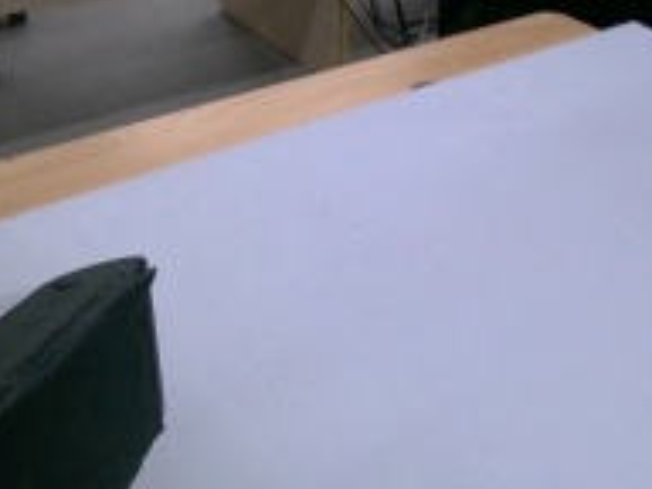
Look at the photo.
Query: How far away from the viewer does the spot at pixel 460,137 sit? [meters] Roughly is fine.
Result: 0.5
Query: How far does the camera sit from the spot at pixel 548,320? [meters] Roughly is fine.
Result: 0.4
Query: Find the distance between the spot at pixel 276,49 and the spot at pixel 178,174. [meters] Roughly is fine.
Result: 1.7
